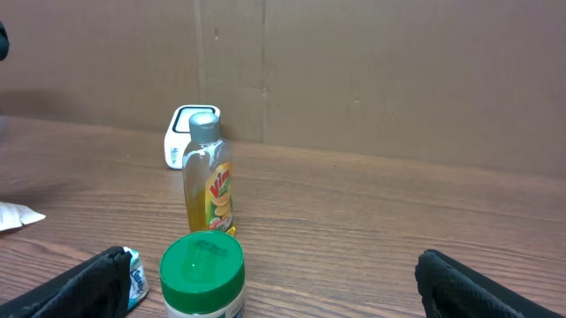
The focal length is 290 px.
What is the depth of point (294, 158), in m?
0.590
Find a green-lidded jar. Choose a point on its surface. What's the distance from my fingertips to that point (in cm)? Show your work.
Where the fingertips would meet: at (279, 262), depth ~ 9.5 cm
Green-lidded jar: at (201, 268), depth ~ 21.7 cm
Forward = object depth - fingertip depth = 21.7 - 9.5 = 12.2 cm
Right of the fingertips ~ -6.0 cm
Down from the fingertips ~ 5.0 cm
Total distance = sqrt(forward**2 + right**2 + down**2) = sqrt(12.2**2 + (-6.0)**2 + 5.0**2) = 14.5 cm
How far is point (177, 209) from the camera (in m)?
0.420
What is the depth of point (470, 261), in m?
0.346
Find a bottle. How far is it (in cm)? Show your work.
Position in the image: (207, 157)
Opposite edges: (183, 175), (230, 173)
Size in the image = sqrt((230 - 183)**2 + (175 - 173)**2) = 47 px
Real size ~ 5.1 cm
Distance = focal length * real size / size in the image = 290 * 5.1 / 47 = 31.5 cm
